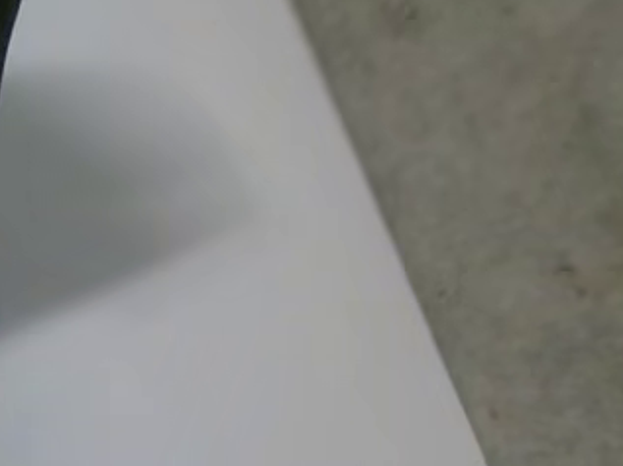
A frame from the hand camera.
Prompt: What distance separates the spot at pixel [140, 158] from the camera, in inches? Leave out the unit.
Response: 12.6

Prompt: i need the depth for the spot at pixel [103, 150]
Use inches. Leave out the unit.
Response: 11.8

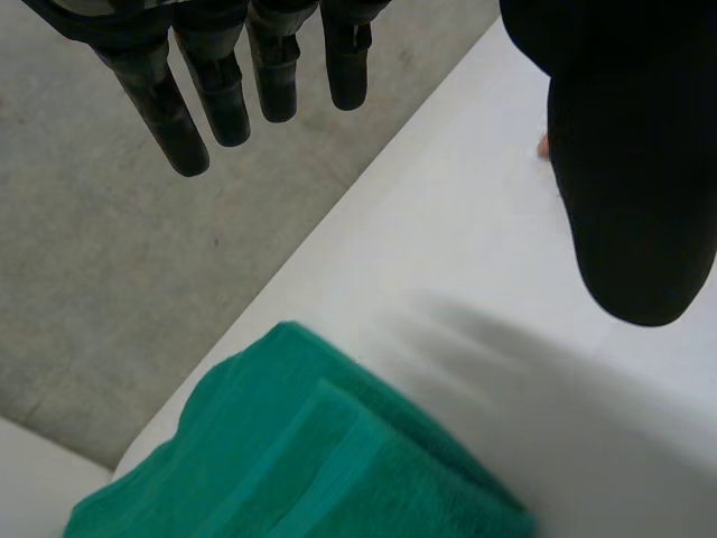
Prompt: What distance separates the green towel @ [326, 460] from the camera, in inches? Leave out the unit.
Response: 10.7

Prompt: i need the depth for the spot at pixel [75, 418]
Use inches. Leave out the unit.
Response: 24.5

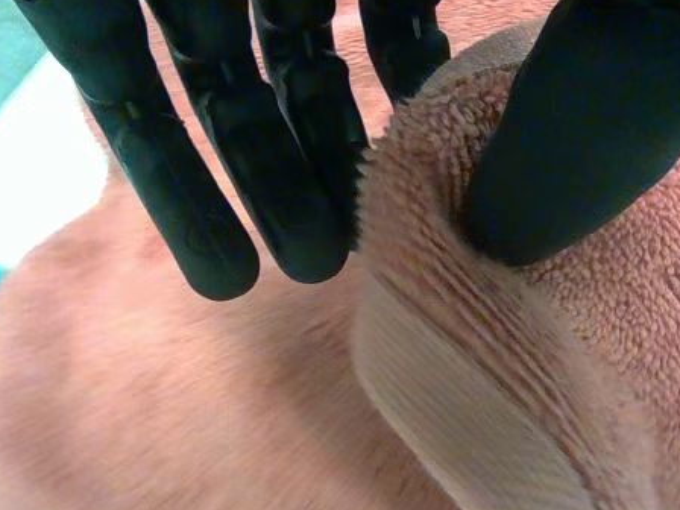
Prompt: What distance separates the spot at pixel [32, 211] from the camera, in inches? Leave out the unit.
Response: 14.8

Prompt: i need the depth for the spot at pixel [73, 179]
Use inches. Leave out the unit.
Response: 14.4

